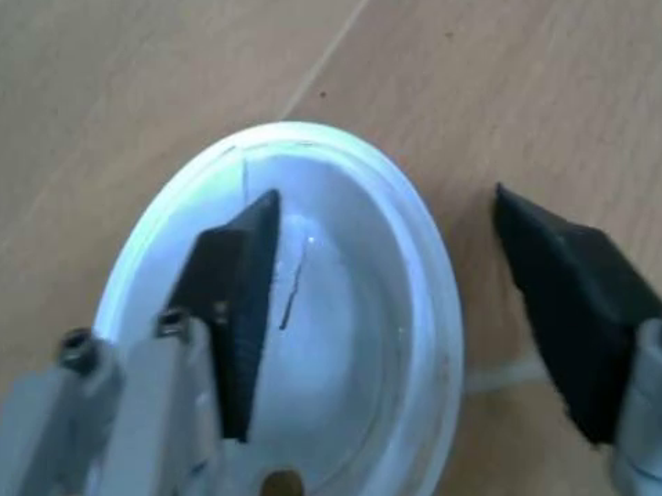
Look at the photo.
Q: distance between the surface at (69, 275) and the surface at (596, 311)? [mm]
Answer:
161
Camera-to-surface at (214, 377) range? [mm]
Answer:
97
Calculate the distance from the surface at (118, 160) to the surface at (214, 377). [mm]
Answer:
99
What is the distance between the camera and the surface at (69, 275)? [mm]
Answer:
157
How far is the surface at (596, 311) from where the picture was taken? [mm]
Answer:
95
If I'm looking through this camera, how far away is the surface at (140, 145)? [mm]
Answer:
166
What is the distance between the camera and the surface at (118, 160)? [mm]
Answer:
166
